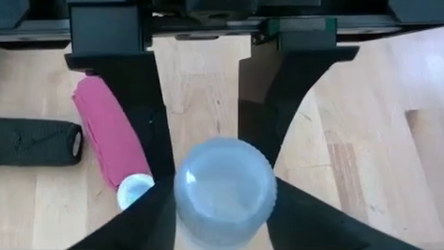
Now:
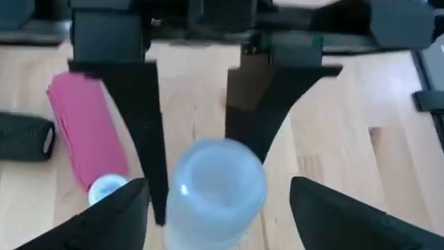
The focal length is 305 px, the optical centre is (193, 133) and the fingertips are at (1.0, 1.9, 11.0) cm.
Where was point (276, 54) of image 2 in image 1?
[284, 40]
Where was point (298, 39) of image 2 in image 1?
[308, 23]
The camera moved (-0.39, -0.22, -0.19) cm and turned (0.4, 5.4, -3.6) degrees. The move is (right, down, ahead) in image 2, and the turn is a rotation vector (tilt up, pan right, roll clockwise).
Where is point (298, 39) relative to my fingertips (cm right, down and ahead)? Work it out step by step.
Match in image 1: (308, 23)
Lens distortion: too large to triangulate
Depth ≈ 11.5 cm
Right of the camera = (x - centre x) · depth / focal length = (298 - 193) · 11.5 / 305 = 4.0 cm
Down from the camera = (y - centre y) · depth / focal length = (39 - 133) · 11.5 / 305 = -3.5 cm
From the fingertips = (right, down, depth) - fingertips = (4.0, -3.5, 11.5) - (1.0, 1.9, 11.0) = (3.0, -5.4, 0.5) cm
Would closing now pinch that exact spot? no
